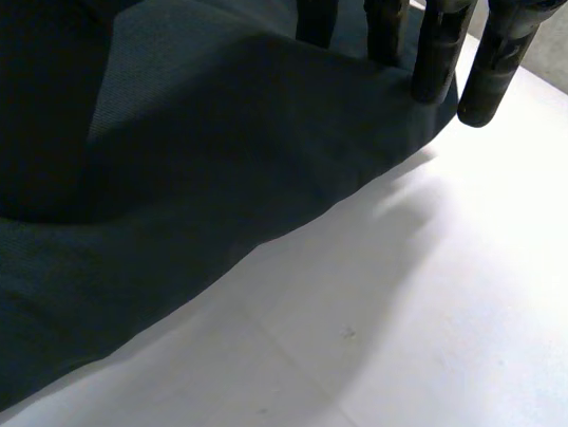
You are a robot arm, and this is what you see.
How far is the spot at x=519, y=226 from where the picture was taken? Looks like 222 mm.
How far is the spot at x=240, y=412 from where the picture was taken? Looks like 107 mm.
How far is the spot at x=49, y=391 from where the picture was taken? Looks like 101 mm.
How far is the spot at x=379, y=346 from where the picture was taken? Looks like 137 mm.
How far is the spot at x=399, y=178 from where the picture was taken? Looks like 214 mm.
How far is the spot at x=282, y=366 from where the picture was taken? Looks like 121 mm.
